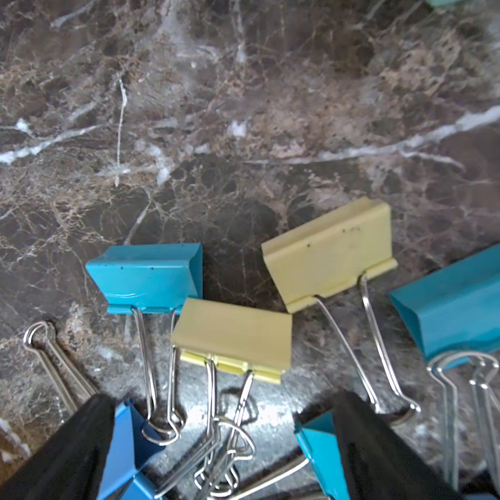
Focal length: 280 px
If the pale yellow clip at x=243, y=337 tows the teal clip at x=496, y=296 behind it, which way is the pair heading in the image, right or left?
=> left
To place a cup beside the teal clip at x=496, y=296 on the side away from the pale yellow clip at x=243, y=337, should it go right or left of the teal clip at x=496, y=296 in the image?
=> right
